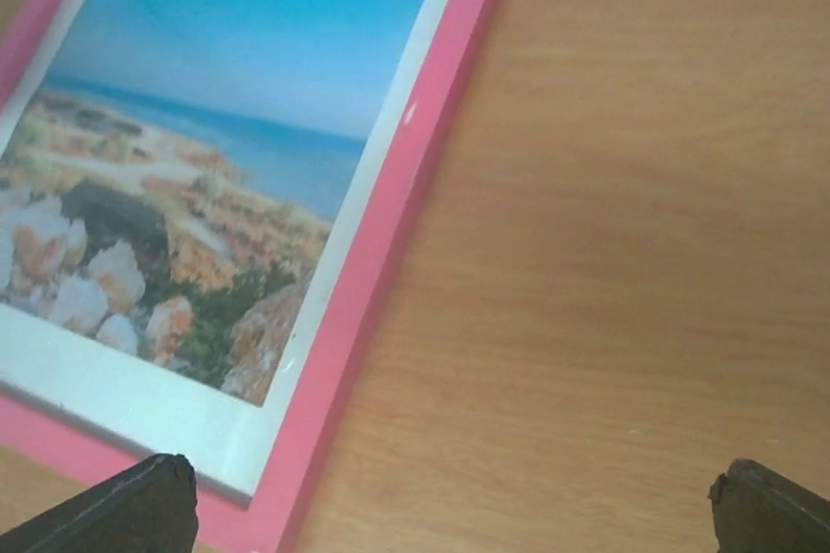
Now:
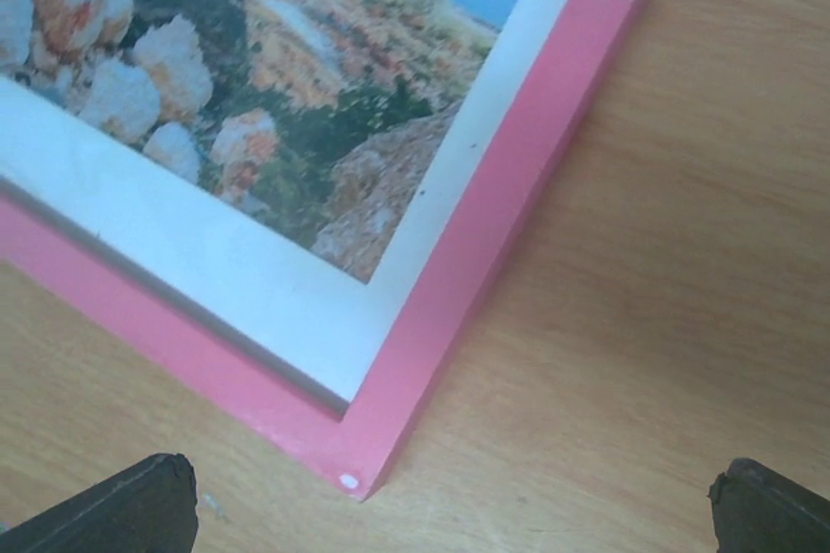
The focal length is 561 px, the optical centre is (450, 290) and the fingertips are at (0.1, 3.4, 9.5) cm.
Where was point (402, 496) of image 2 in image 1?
out of view
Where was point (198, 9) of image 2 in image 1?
[133, 234]
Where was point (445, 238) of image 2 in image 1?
[308, 363]
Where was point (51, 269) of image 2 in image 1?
[23, 437]
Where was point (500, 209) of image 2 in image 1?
[343, 338]
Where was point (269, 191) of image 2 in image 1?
[188, 352]
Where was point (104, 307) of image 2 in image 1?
[65, 459]
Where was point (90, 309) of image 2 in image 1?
[54, 462]
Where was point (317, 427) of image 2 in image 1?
[230, 519]
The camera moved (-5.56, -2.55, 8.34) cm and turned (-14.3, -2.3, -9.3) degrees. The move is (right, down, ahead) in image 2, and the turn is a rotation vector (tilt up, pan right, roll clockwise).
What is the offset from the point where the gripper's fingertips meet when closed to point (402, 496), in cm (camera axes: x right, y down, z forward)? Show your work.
Match in image 1: out of view, so can't triangulate
Estimated depth: about 20.6 cm
Right of the camera = (x - centre x) * depth / focal length = (402 - 450) * 20.6 / 561 = -1.8 cm
Down from the camera = (y - centre y) * depth / focal length = (496 - 290) * 20.6 / 561 = 7.6 cm
Offset = (right, down, depth) - fingertips = (-1.8, 7.6, 20.6) - (0.1, 3.4, 9.5) = (-1.9, 4.2, 11.1) cm
Would closing now pinch that exact spot? no
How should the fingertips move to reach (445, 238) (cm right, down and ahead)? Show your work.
Match in image 1: (308, 363)
Lens distortion: small
Corrected for the turn = (308, 363) rotated by (14.3, 2.3, 9.3) degrees = (333, 201)
Parallax in x = 333 - 445 = -112 px
Pixels from centre = 333 - 450 = -117 px
Depth = (focal length * move right - pixels from centre * move ahead) / parallax = (561 * (-5.56) - (-117) * 8.34) / (-112) = (-3119.16 - (-975.78)) / (-112) = -2143.38 / (-112) = 19.1 cm
Right of the camera = (x - centre x) * depth / focal length = (445 - 450) * 19.1 / 561 = -0.2 cm
Down from the camera = (y - centre y) * depth / focal length = (238 - 290) * 19.1 / 561 = -1.8 cm
Offset = (right, down, depth) - fingertips = (-0.2, -1.8, 19.1) - (0.1, 3.4, 9.5) = (-0.3, -5.2, 9.6) cm
Would closing now pinch that exact spot? no
